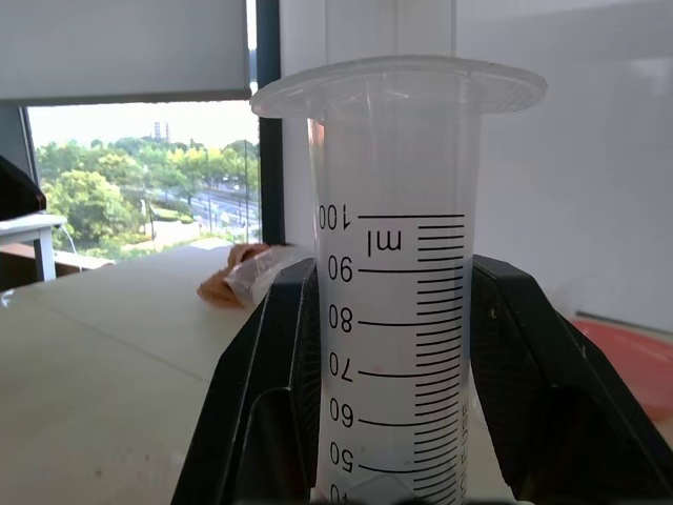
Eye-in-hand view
If I'm looking through this camera, how far away is the syringe at column 392, row 317, in inches? A rough figure will do.
3 inches
Which of the surface at column 344, row 388 and the surface at column 202, row 291 is at the front, depth-wise?
the surface at column 344, row 388
Is the surface at column 468, row 123 more than 2 inches from where the picture was taken?
yes
